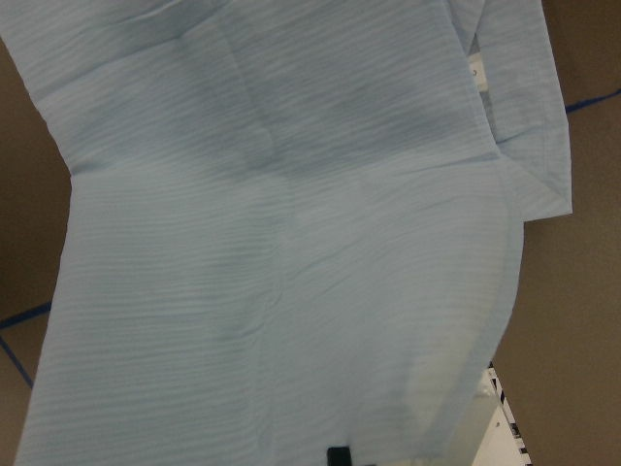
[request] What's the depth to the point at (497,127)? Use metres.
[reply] Maybe 0.308 m.
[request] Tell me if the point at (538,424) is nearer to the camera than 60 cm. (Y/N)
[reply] Y
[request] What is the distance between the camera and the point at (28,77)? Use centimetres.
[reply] About 37.6 cm from the camera.
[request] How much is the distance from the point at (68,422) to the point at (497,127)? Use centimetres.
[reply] Roughly 32.3 cm.
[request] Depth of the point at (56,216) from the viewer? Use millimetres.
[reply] Roughly 434 mm.
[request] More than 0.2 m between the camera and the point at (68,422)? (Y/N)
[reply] Y
